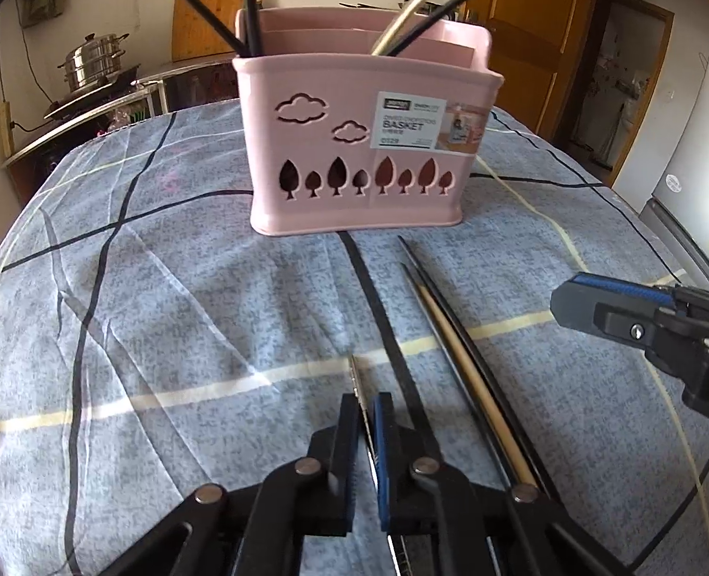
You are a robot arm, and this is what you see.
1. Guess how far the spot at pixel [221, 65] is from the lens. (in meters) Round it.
1.03 meters.
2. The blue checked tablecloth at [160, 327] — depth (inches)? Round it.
5 inches.
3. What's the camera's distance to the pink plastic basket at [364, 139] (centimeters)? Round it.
16 centimeters.
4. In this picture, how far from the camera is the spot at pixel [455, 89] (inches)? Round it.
6 inches.
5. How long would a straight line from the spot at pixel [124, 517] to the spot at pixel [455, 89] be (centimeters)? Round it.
25 centimeters.
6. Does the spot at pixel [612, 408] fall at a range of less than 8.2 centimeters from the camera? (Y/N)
N.
